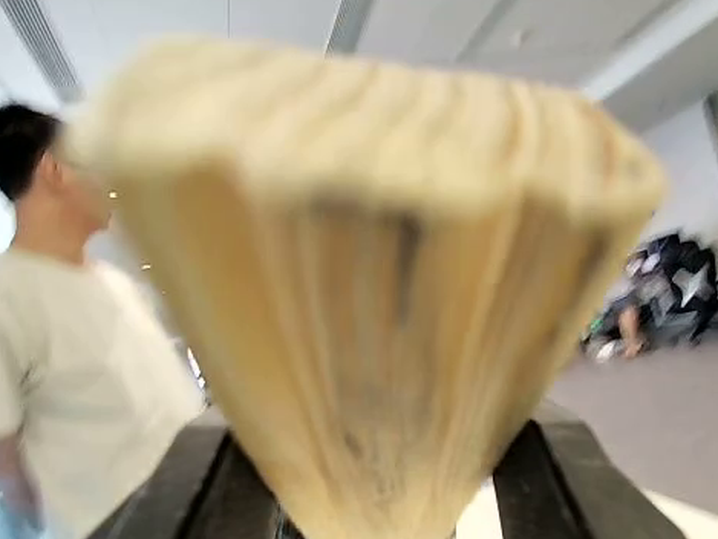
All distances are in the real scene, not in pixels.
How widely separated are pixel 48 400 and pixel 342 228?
3.439ft

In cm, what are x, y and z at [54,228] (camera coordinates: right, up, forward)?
(-59.9, 7.3, 100.5)

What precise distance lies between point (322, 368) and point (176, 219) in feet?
0.073

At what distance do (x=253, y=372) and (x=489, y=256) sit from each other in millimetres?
32

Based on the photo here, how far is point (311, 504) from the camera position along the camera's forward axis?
0.078 metres

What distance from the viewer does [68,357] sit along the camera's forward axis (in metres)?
0.911

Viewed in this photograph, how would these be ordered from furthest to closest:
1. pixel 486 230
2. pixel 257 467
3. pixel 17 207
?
pixel 17 207, pixel 257 467, pixel 486 230

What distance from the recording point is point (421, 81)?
0.065 m

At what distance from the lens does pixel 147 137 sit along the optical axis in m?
0.049

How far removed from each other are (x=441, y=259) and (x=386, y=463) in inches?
1.34

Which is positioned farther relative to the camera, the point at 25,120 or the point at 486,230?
the point at 25,120

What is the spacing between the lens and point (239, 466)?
0.069m

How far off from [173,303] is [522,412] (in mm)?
49

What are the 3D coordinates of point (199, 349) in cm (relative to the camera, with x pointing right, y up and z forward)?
(-2.0, -1.0, 5.9)

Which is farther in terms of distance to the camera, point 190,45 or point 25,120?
point 25,120

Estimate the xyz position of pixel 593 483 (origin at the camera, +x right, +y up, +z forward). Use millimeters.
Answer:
(32, -29, 57)

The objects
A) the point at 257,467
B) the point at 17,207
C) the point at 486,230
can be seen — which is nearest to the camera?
the point at 486,230

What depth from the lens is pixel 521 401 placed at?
0.061 metres

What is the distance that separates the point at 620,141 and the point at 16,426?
1.073 m

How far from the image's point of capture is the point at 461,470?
0.070 m

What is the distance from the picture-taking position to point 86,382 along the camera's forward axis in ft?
3.009

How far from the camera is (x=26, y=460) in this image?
2.899 feet
